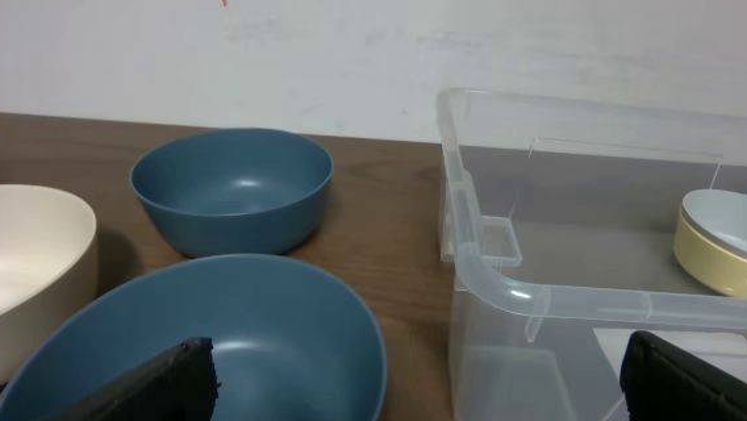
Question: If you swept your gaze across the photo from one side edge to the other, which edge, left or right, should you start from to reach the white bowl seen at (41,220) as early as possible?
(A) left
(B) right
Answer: (A) left

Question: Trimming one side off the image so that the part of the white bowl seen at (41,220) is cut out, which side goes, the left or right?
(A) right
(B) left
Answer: (B) left

